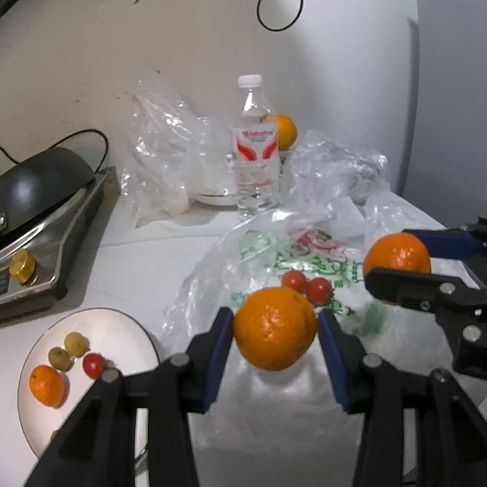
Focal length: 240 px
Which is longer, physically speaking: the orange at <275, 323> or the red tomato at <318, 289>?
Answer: The orange
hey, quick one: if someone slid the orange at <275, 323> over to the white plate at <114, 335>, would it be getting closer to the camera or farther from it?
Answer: Farther
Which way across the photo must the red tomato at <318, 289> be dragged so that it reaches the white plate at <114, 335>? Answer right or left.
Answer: Left
